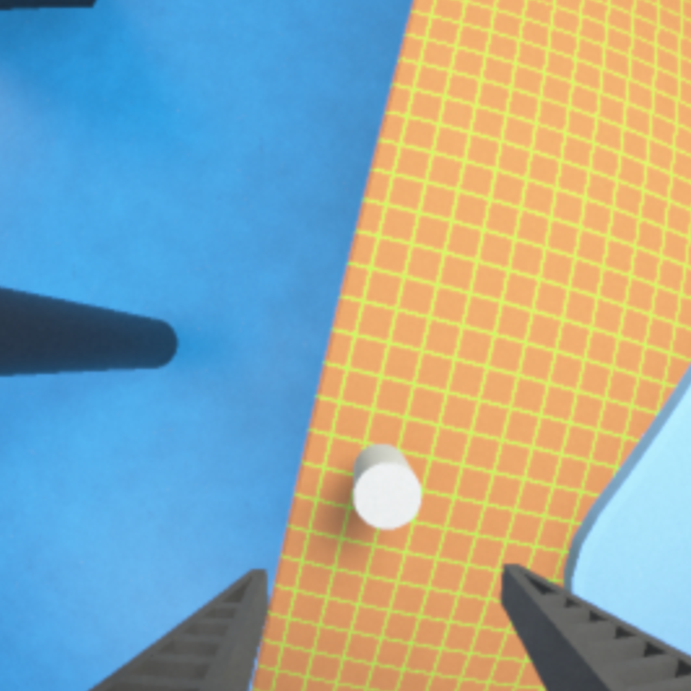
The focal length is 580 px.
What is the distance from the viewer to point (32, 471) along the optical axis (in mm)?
1010

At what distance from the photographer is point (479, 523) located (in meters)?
0.26

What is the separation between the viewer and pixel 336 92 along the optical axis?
1.03 meters

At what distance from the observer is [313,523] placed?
0.26 m

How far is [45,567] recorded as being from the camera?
1.00 metres

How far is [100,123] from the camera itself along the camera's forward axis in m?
1.03

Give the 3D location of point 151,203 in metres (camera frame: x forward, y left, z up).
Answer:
(1.023, 0.356, 0.268)

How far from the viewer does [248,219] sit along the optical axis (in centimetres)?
102.1

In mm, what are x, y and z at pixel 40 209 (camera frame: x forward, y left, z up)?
(1024, 596, 282)

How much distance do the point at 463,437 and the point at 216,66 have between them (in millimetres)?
1017

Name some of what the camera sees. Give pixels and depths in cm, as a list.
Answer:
- cylinder (385, 487): 20.6 cm

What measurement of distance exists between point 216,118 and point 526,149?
2.944 ft

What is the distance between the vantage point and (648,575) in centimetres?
25.1
